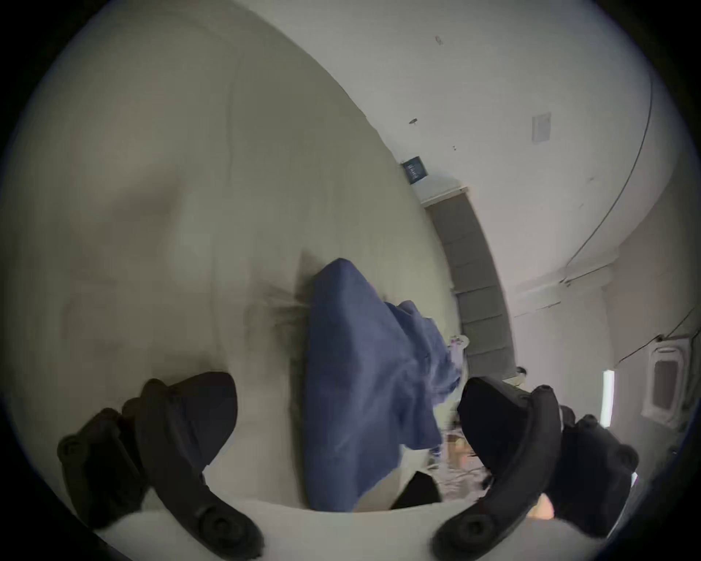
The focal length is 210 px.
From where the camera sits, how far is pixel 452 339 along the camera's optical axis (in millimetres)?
786

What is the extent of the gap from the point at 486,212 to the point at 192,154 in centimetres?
187.9

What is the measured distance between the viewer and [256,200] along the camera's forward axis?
12.3cm

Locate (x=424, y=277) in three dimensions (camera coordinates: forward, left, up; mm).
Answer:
(539, -199, 10)

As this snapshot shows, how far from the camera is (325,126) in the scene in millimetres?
264

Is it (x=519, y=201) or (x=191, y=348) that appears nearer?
(x=191, y=348)

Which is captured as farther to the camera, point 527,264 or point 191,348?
point 527,264

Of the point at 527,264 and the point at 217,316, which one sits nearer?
the point at 217,316

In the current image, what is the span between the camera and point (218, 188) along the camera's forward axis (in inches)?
3.90

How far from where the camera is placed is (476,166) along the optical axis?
1006 millimetres

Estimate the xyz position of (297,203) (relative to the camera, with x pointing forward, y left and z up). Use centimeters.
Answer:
(16.2, 4.5, 6.5)

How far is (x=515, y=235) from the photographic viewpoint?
175.7 centimetres

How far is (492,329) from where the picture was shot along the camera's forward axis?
33.35 inches

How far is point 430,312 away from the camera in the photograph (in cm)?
50.2

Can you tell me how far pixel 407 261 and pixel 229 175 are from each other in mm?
378

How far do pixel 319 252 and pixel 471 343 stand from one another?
996 millimetres

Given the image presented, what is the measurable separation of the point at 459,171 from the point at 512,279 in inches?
122.12

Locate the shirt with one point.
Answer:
(363,378)
